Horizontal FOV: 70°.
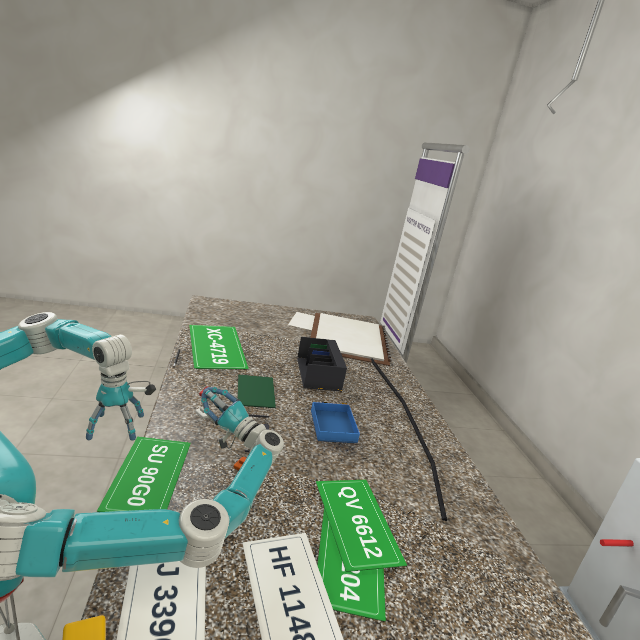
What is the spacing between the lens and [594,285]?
2.69m

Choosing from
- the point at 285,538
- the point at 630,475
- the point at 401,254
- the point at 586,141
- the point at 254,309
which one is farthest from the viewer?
the point at 401,254

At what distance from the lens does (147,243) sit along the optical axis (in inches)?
152.98

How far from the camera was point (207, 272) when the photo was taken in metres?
4.05

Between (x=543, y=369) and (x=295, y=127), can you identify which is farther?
(x=295, y=127)

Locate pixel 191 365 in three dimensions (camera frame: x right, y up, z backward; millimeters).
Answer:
(-519, -184, -1843)

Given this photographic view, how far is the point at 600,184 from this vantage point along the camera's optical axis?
2734 millimetres

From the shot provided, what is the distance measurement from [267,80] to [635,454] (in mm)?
3468

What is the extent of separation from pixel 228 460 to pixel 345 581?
490 mm

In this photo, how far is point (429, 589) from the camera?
1.07 metres

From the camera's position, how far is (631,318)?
7.944ft

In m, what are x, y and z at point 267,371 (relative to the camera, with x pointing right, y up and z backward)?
(-0.220, -0.216, -1.910)

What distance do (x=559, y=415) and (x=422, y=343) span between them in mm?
1878

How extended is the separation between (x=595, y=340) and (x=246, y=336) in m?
2.00

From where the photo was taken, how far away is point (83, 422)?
8.418 feet

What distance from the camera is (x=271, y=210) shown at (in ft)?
12.89

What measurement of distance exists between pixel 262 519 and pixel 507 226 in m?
3.21

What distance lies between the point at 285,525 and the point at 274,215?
3.14 meters

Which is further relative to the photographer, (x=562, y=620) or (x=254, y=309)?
(x=254, y=309)

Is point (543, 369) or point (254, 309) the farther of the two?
point (543, 369)

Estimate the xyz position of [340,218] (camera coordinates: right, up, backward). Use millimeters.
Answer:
(182, 899, -4043)

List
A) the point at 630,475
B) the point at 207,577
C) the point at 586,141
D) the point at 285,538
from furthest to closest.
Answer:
1. the point at 586,141
2. the point at 630,475
3. the point at 285,538
4. the point at 207,577

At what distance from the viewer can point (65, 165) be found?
11.719 feet
